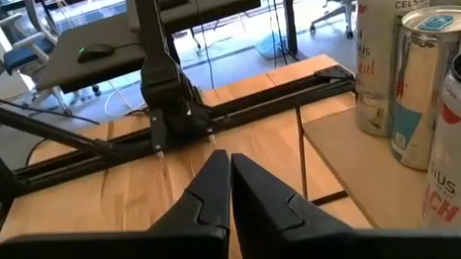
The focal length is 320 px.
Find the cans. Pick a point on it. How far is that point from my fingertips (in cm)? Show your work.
Where the fingertips would meet: pixel (237, 163), depth: about 10.9 cm
Cans: pixel (422, 49), depth: about 23.5 cm
Ahead = object depth - fingertip depth = 23.5 - 10.9 = 12.6 cm
Right of the fingertips: about 14.9 cm
Down from the fingertips: about -6.2 cm
Distance = sqrt(ahead^2 + right^2 + down^2) = sqrt(12.6^2 + 14.9^2 + (-6.2)^2) = 20.5 cm
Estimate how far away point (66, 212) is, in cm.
56.9
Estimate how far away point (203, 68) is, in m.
2.853
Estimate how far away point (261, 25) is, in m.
3.350
